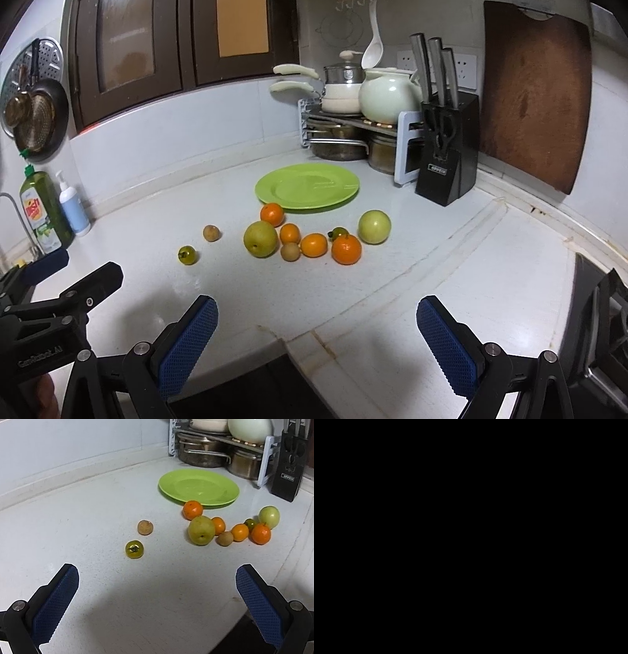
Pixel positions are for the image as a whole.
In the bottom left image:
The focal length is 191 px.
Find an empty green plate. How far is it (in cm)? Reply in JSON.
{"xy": [197, 487], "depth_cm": 52.7}
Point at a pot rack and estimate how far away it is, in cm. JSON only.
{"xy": [266, 462], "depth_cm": 47.6}
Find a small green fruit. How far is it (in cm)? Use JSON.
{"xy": [134, 550], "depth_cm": 29.5}
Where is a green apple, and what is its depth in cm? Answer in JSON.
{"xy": [269, 517], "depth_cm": 34.5}
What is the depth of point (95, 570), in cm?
28.1
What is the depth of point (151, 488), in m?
0.521
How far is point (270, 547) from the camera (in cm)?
32.1
